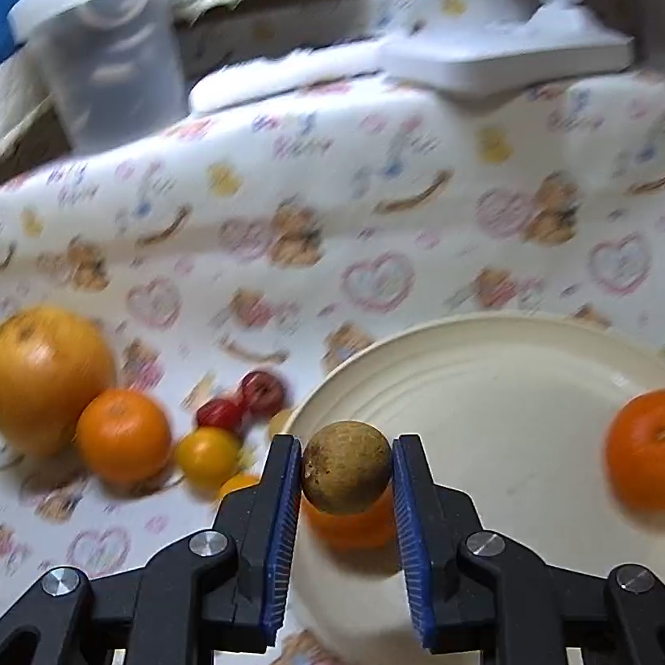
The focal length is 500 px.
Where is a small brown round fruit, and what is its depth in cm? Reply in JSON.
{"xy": [347, 455], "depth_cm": 11.6}
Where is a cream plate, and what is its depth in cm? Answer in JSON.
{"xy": [509, 401], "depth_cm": 22.9}
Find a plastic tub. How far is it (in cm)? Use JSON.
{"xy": [97, 30], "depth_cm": 20.5}
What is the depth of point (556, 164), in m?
0.217
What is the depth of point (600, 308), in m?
0.243
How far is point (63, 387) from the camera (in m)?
0.220
